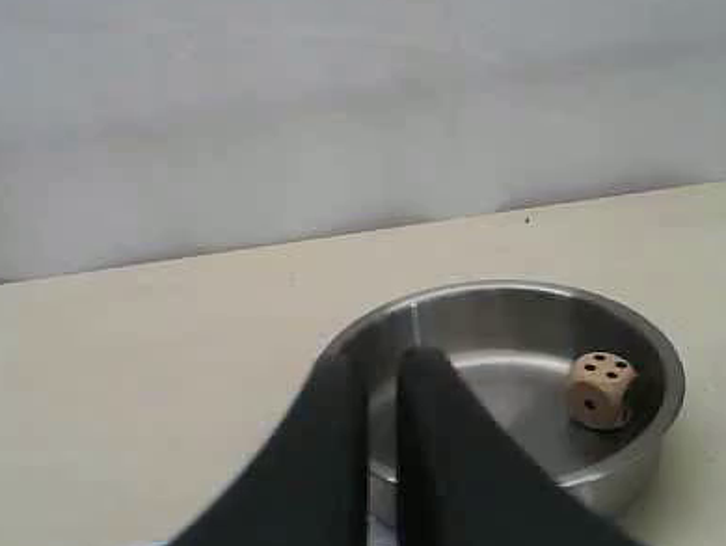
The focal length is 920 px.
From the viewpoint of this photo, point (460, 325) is 535 mm away.
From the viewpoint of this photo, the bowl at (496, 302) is 530 mm away.
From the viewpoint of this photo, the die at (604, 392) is 460 mm away.
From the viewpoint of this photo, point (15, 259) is 724 mm away.
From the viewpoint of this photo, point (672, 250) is 638 mm away.
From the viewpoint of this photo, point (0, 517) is 476 mm away.
